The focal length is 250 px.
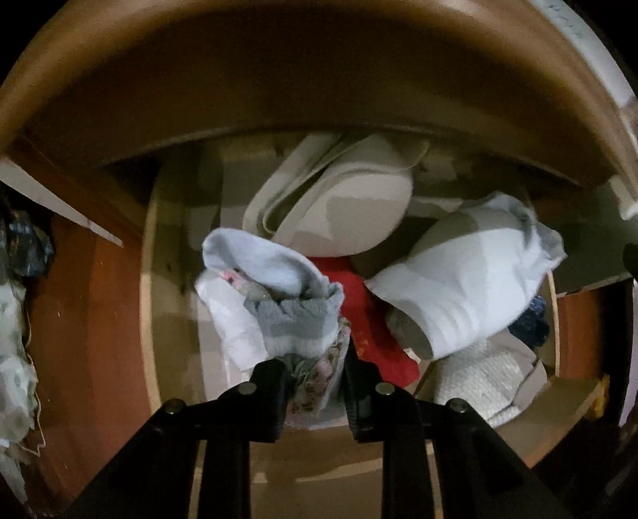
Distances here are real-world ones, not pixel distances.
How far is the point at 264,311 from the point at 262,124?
81 mm

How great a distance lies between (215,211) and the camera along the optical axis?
0.221m

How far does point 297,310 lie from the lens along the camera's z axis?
9.8 centimetres

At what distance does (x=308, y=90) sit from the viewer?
74 millimetres

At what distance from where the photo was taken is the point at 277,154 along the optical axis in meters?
0.239

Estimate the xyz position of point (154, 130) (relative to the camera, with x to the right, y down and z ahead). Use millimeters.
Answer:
(-70, -63, 77)

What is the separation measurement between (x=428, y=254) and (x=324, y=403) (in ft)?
0.353

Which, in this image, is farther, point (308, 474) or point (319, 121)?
point (308, 474)

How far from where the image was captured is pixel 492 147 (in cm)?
10.2

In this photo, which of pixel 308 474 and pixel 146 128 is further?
pixel 308 474

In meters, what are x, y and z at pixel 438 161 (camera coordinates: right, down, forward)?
(0.158, -0.144, 0.259)

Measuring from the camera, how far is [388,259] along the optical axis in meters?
0.226

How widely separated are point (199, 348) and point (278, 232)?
0.133 meters

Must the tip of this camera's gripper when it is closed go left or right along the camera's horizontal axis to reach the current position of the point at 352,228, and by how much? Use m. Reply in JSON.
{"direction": "right", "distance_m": 0.025}

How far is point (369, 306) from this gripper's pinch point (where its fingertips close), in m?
0.061

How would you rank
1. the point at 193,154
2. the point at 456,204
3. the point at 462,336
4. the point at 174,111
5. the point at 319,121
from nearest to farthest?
the point at 174,111 → the point at 319,121 → the point at 462,336 → the point at 193,154 → the point at 456,204

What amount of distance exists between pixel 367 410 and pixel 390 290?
0.301 feet

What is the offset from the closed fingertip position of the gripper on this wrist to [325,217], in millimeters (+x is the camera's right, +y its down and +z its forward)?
(7, -69, 16)

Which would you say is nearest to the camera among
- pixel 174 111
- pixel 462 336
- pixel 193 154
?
pixel 174 111

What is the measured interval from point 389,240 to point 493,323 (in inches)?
5.22

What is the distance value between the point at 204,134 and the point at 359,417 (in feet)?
0.420

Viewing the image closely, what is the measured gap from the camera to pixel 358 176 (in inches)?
5.16

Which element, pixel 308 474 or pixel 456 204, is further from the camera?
pixel 456 204

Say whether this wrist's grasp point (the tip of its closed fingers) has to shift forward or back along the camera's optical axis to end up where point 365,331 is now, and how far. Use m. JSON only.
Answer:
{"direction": "forward", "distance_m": 0.034}

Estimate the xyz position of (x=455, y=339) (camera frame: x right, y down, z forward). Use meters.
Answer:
(0.079, 0.037, 0.118)

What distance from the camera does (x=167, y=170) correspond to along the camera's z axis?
0.538ft

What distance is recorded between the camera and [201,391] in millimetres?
184
